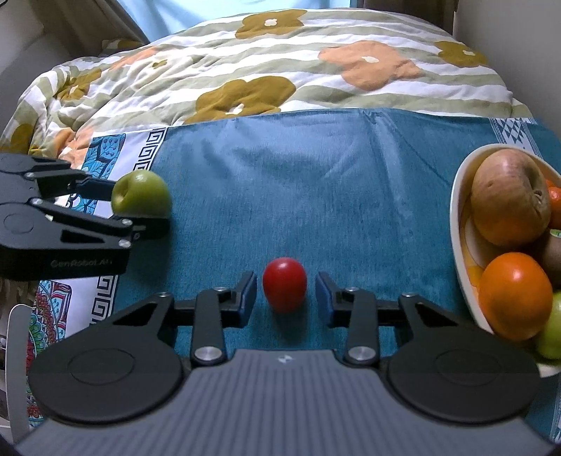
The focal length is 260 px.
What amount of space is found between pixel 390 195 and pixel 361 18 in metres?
0.972

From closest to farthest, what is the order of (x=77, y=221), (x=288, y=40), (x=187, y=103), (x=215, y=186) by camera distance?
(x=77, y=221) → (x=215, y=186) → (x=187, y=103) → (x=288, y=40)

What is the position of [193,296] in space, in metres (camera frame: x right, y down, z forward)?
(-0.066, 0.060, 0.179)

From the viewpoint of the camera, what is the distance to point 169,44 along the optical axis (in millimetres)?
838

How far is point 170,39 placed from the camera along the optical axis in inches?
34.15

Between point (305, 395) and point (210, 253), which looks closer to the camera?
point (305, 395)

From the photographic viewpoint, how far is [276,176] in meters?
0.223

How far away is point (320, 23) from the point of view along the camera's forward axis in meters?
0.773

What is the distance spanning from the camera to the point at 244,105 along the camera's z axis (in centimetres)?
58.5

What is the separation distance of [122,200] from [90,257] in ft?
0.267

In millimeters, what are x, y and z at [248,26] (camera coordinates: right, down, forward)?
(-139, -756, 836)

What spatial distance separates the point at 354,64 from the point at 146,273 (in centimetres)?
70.3

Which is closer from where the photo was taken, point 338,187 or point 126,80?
point 338,187

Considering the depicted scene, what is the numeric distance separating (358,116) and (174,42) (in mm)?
1007

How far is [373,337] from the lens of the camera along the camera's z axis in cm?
6.4

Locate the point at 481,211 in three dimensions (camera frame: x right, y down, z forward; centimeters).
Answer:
(13.9, -0.3, 14.5)

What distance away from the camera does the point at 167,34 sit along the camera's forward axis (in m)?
1.157

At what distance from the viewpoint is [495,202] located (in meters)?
0.129

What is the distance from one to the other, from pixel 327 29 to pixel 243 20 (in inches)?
14.79

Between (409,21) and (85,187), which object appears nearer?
(85,187)

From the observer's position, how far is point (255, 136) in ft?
0.827

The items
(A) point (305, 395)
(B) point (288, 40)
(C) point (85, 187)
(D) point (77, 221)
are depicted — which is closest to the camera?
(A) point (305, 395)

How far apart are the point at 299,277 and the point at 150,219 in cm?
12.0
